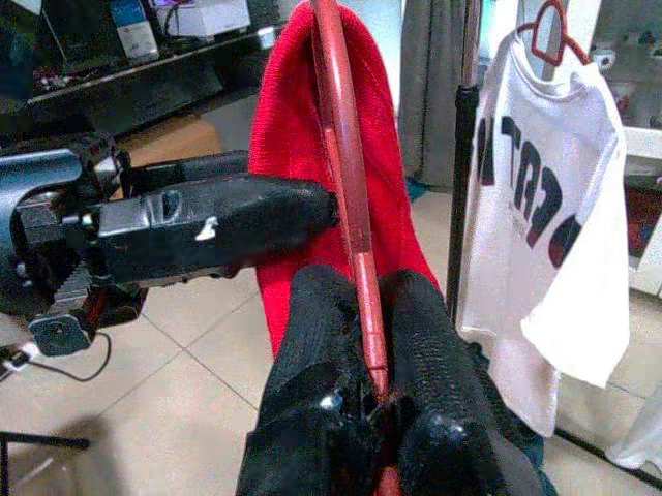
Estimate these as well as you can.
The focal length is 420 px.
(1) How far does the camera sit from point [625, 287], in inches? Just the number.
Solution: 16.7
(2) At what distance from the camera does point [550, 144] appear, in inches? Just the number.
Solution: 19.4
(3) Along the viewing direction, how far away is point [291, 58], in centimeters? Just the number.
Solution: 11.3
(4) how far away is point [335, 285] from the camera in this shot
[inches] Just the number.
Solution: 3.3
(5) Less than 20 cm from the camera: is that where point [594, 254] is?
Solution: no
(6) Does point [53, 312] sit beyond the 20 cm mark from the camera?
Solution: no
